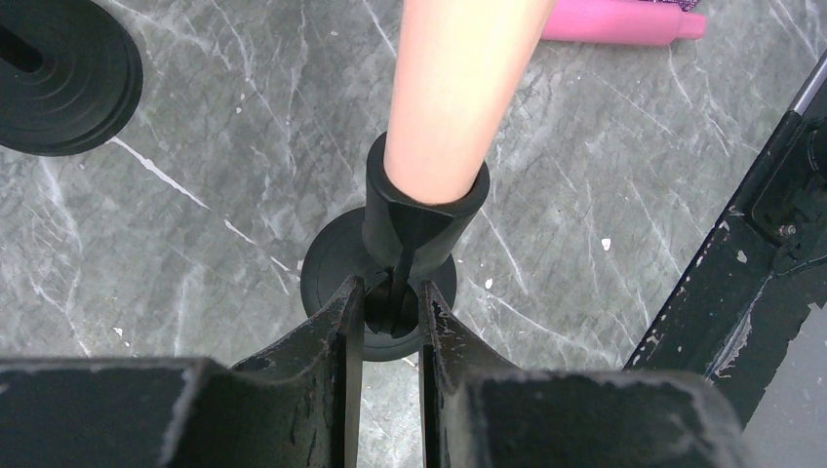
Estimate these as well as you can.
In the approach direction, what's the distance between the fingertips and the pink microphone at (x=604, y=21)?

Counting only the direction the gripper points, the pink microphone at (x=604, y=21) is ahead of the jaw tips by 10.2 in.

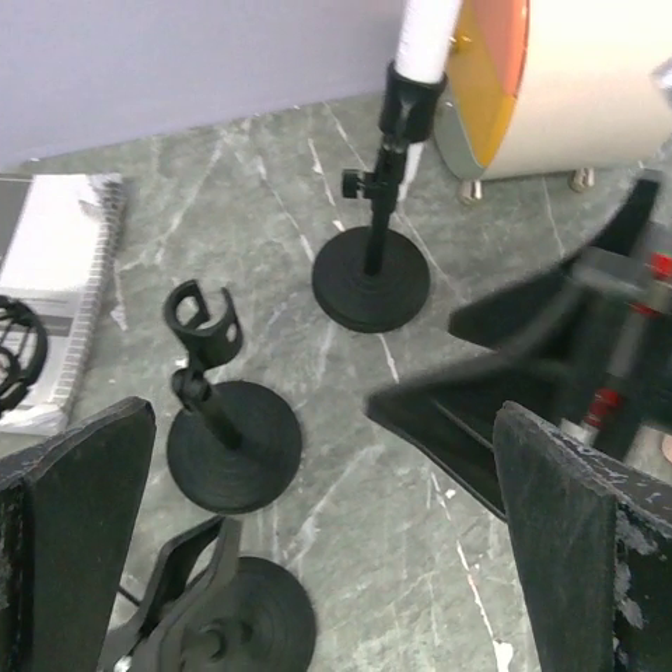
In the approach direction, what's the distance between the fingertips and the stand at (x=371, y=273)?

Counting only the direction the gripper points, the stand at (x=371, y=273) is ahead of the jaw tips by 12.8 in.

